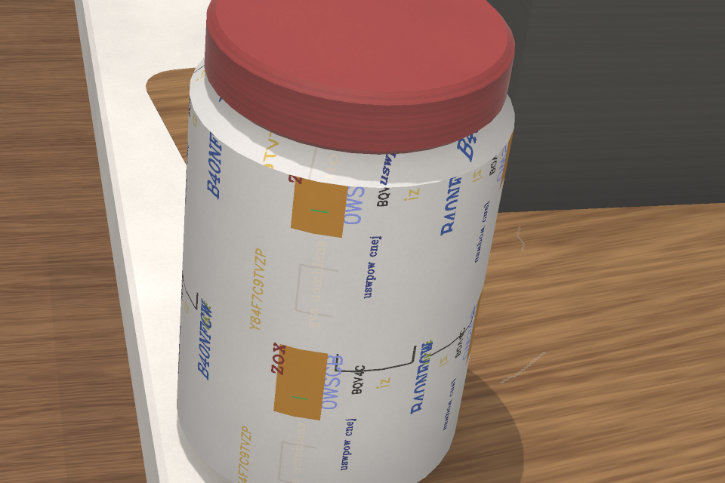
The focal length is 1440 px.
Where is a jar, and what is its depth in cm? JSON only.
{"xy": [338, 232], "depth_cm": 30.4}
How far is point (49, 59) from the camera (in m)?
1.84
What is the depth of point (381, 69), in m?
0.30
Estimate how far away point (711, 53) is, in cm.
45.7
